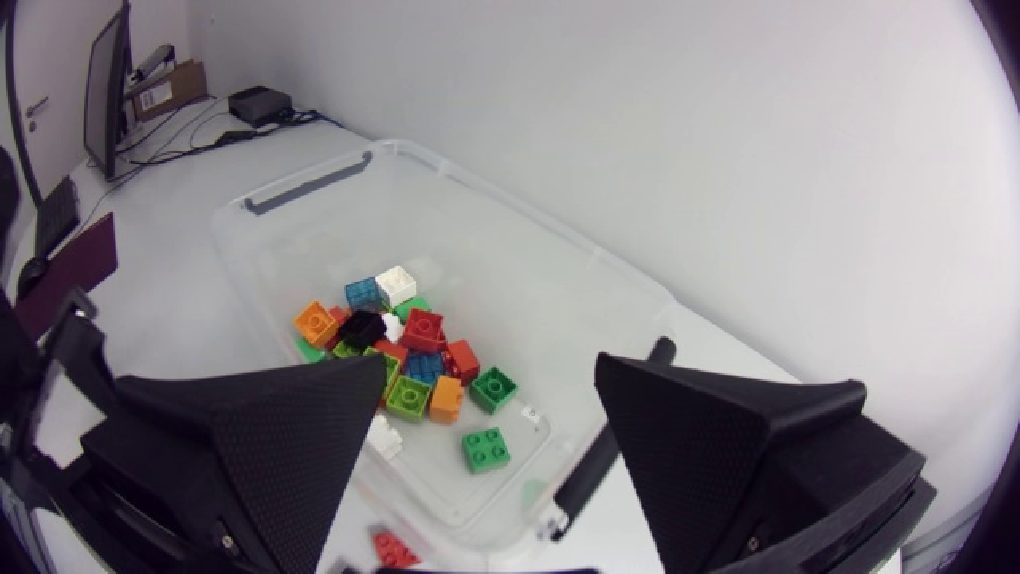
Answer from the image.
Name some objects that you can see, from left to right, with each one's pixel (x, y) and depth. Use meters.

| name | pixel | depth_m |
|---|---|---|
| small black box | [257, 106] | 0.697 |
| orange toy brick | [314, 322] | 0.302 |
| blue toy brick | [364, 295] | 0.329 |
| orange toy brick | [391, 552] | 0.195 |
| white toy brick | [394, 329] | 0.329 |
| white toy brick | [396, 286] | 0.353 |
| green toy brick | [407, 399] | 0.296 |
| red toy brick | [423, 332] | 0.319 |
| blue toy brick | [427, 367] | 0.312 |
| orange toy brick | [447, 401] | 0.284 |
| red toy brick | [459, 359] | 0.316 |
| green toy brick | [486, 450] | 0.267 |
| green toy brick | [493, 388] | 0.317 |
| clear plastic storage box | [536, 300] | 0.269 |

